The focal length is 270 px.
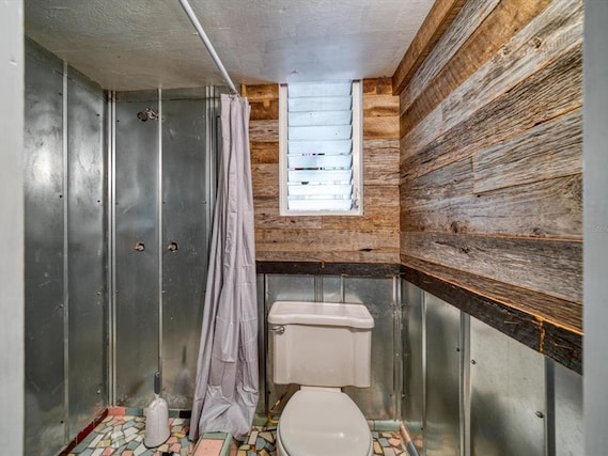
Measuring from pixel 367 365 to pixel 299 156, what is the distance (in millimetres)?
1209

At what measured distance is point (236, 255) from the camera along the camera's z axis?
55.4 inches

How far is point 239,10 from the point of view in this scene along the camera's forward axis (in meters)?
1.06

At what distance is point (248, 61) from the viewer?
1366mm

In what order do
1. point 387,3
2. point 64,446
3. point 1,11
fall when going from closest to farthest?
point 1,11, point 387,3, point 64,446

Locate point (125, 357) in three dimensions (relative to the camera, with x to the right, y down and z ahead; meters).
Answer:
(-1.11, 0.80, 1.61)

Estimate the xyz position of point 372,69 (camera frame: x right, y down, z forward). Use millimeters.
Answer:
(367, -860, 1481)

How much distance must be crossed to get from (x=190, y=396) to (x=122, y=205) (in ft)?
4.10

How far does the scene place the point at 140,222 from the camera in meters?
1.60

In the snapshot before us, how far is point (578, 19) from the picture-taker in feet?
1.87

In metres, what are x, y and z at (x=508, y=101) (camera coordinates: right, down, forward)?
(0.56, -0.35, 0.77)

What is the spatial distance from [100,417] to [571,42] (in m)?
2.52

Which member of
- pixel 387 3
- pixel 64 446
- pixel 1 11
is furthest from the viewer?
pixel 64 446

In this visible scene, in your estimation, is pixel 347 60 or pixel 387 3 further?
pixel 347 60

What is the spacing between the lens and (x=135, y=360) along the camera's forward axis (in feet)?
5.28

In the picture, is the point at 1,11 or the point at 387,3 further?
the point at 387,3

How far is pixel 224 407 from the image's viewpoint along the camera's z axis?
1.38 meters

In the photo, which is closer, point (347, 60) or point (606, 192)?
point (606, 192)

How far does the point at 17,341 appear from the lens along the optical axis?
0.95 feet

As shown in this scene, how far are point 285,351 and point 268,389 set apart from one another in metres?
0.37

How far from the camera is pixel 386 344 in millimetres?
1560

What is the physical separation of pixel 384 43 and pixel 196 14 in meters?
0.84

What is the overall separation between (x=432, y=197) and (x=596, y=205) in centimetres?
97
